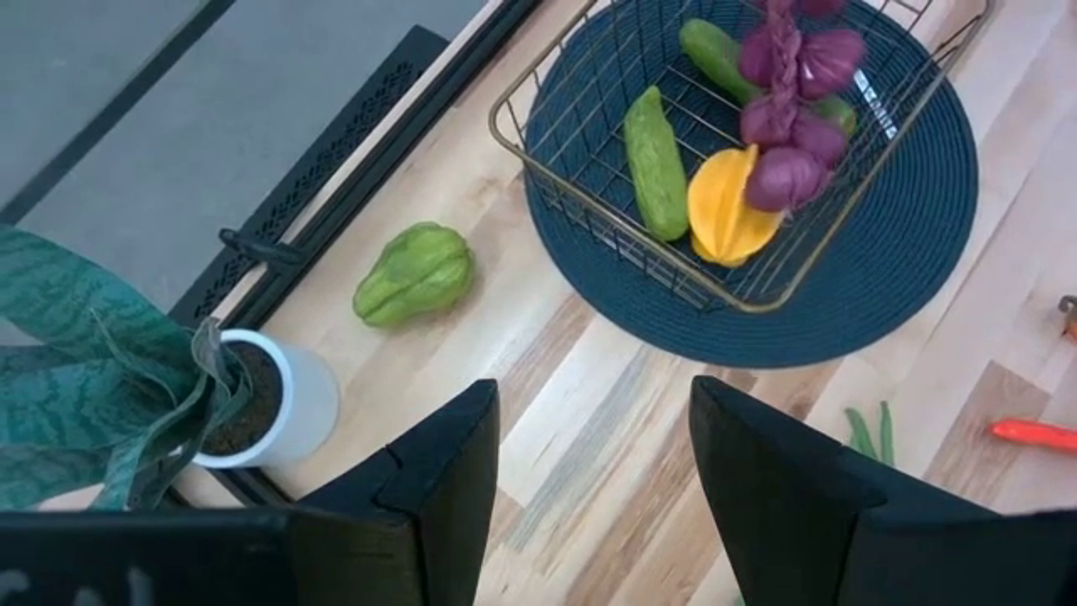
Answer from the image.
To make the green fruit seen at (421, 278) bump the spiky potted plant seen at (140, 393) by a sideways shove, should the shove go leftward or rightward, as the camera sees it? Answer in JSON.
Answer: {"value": "leftward"}
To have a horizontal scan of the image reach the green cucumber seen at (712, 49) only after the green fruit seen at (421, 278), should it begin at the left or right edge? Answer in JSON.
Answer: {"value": "left"}
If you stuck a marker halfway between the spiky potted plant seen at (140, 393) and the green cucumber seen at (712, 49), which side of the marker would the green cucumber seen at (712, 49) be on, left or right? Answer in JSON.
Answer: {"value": "right"}
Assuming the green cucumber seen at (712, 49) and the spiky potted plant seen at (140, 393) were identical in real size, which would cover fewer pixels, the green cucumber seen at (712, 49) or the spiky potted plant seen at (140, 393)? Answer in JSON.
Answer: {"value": "the green cucumber"}
